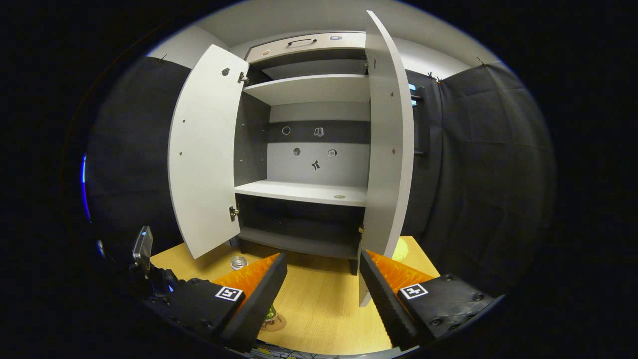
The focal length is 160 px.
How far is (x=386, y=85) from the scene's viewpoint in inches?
8.23

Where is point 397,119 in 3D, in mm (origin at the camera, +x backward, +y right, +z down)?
(-181, 105, -97)

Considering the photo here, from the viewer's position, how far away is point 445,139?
798 mm

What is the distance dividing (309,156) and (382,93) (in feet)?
1.57

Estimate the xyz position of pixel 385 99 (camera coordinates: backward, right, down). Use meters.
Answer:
(-0.236, 0.119, -0.173)

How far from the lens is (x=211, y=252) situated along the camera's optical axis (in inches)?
21.86

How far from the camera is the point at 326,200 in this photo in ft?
1.54

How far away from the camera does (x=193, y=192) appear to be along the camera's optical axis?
0.35 meters

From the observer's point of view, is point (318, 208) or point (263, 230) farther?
point (318, 208)

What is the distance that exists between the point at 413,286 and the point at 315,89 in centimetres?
65.2

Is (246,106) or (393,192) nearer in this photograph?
(393,192)

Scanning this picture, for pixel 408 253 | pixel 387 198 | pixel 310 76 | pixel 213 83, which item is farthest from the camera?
pixel 408 253

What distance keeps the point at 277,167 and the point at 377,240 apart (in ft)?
1.97

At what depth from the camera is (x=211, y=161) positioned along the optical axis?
0.41m

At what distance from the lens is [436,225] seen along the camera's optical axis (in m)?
0.85

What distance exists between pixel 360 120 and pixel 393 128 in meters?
0.47

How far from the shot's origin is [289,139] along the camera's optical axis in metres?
0.70

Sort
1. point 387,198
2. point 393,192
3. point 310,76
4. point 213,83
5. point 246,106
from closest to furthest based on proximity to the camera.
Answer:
point 393,192
point 387,198
point 213,83
point 310,76
point 246,106

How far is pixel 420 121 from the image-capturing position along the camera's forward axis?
859 millimetres

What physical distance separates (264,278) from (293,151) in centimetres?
66.3

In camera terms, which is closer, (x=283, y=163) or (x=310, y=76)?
(x=310, y=76)

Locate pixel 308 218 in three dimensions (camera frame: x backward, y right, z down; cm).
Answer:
(-78.6, -5.5, 19.8)

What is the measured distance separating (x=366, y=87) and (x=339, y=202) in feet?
1.52
